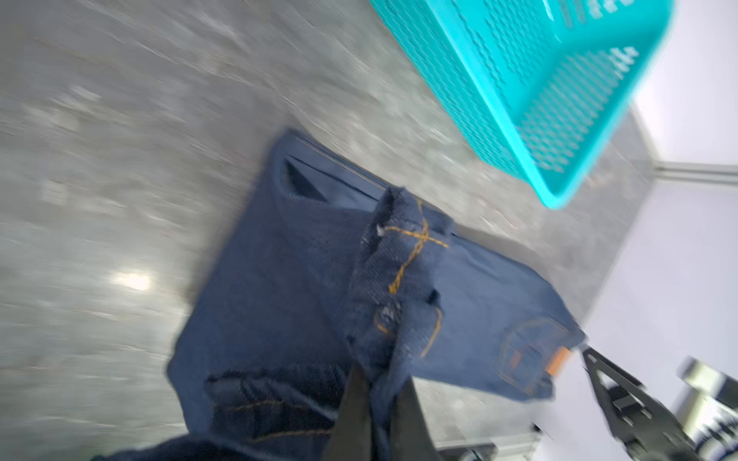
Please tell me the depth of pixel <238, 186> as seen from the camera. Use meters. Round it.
0.23 m, roughly.
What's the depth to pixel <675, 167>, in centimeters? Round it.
It's roughly 65 cm from the lens.
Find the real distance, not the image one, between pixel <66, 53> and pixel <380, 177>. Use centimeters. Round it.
Roughly 25 cm in a straight line.
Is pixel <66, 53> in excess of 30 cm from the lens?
No
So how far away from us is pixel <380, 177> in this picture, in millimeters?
296 mm from the camera.
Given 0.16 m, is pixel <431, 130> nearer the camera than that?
No
